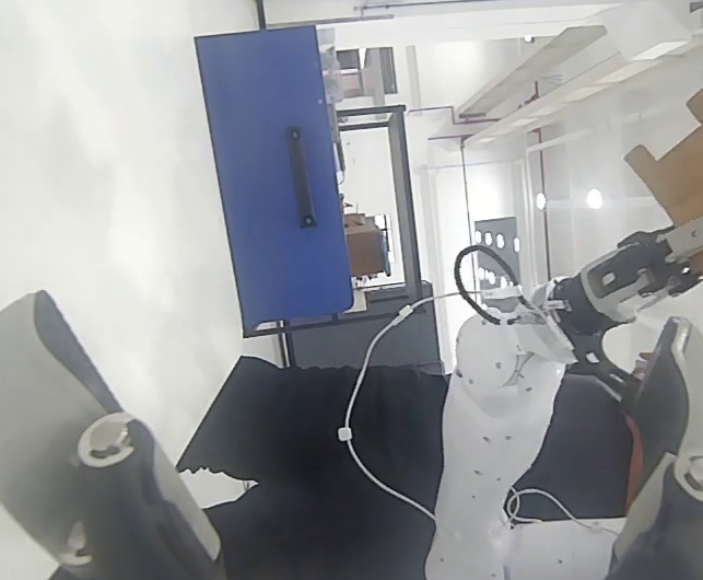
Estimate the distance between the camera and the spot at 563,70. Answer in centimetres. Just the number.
700.0
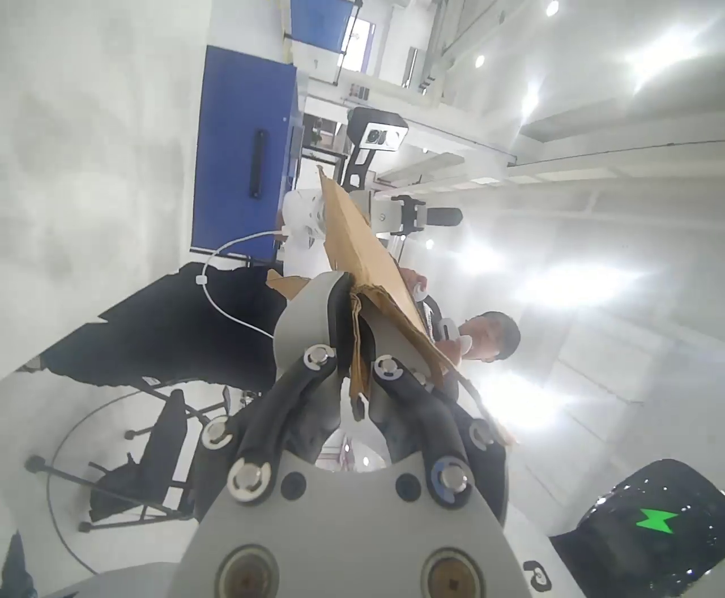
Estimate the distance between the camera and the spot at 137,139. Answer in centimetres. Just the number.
30.3
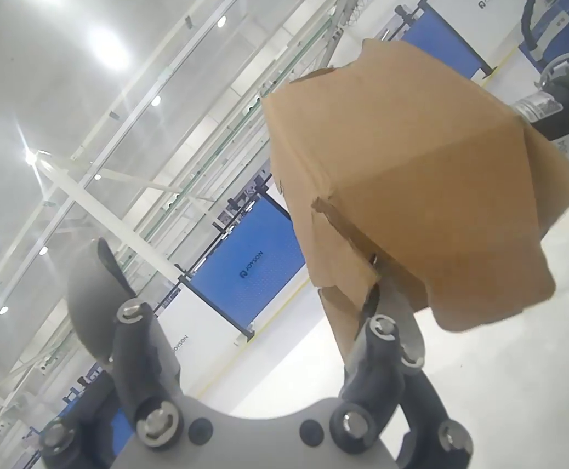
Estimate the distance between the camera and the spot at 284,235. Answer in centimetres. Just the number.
339.4
